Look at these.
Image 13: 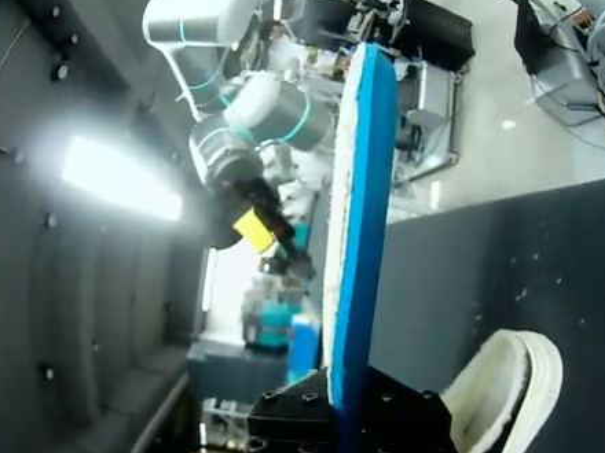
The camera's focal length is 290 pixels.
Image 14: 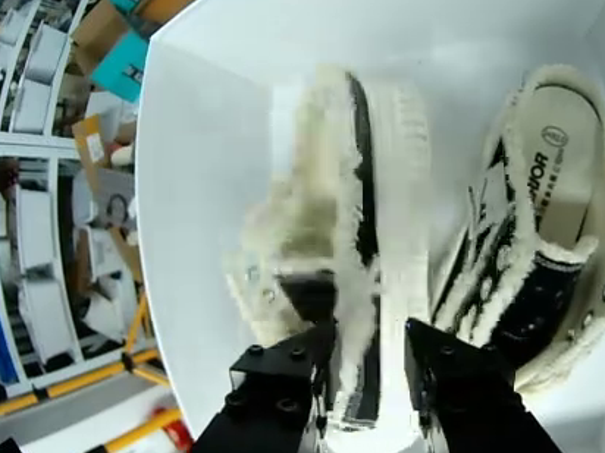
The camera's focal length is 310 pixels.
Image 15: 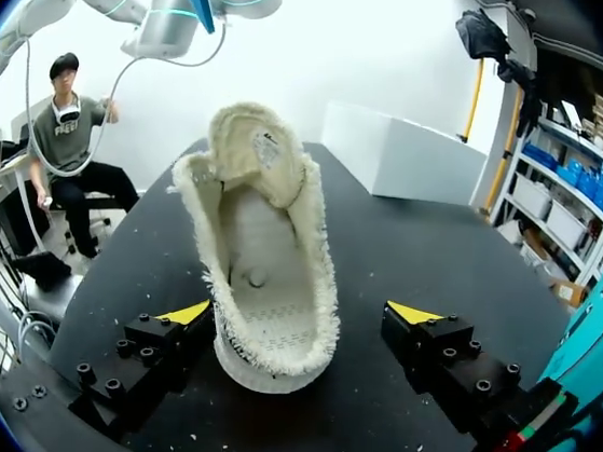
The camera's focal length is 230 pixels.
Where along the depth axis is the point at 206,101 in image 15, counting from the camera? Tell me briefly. Looks like 4.1 feet.
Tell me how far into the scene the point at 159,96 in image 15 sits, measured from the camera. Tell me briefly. Around 3.7 feet.
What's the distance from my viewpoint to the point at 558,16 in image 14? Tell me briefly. Roughly 0.4 feet.
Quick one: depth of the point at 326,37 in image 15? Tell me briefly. Maybe 3.6 feet.
